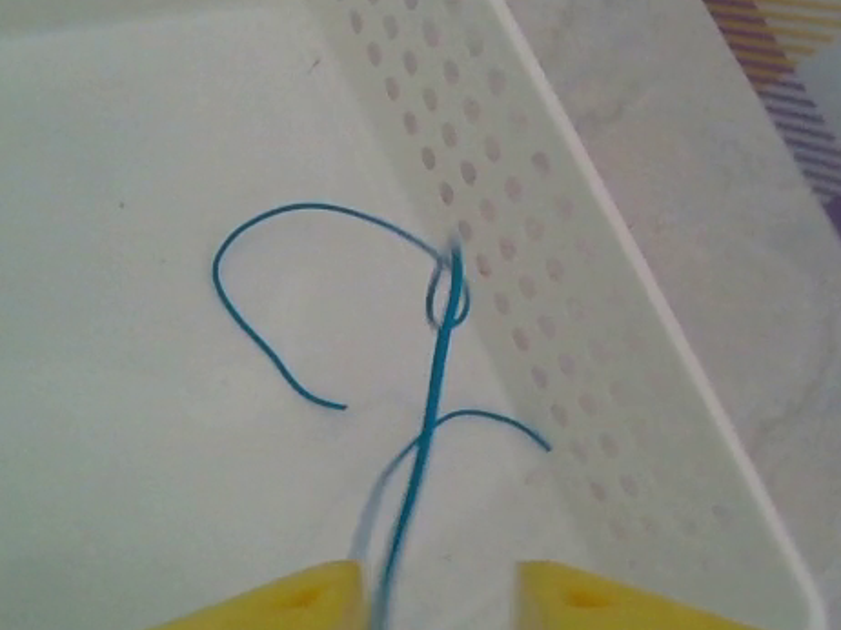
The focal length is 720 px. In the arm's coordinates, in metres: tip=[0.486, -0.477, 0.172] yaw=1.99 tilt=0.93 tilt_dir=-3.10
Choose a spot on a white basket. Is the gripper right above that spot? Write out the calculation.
White basket: at (490, 162)
Going straight down, the gripper lands at: (225, 610)
Offset right in the image ~ 0.060 m
Offset up in the image ~ 0.137 m
Image right, in the arm's axes = (cos(yaw), sin(yaw)) = (cos(1.99), sin(1.99)) = (-0.407, 0.913)
Image up, in the arm's axes = (-sin(yaw), cos(yaw)) = (-0.913, -0.407)
Move = offset right * image right + offset up * image up = 0.060 * (-0.407, 0.913) + 0.137 * (-0.913, -0.407) = (-0.150, -0.001) m
New position = tip + move = (0.486, -0.477) + (-0.150, -0.001) = (0.336, -0.478) m
Length of the move = sqrt((-0.150)**2 + (-0.001)**2) = 0.150 m
Lined up (within 0.02 m)? 0.150 >= 0.02, so no
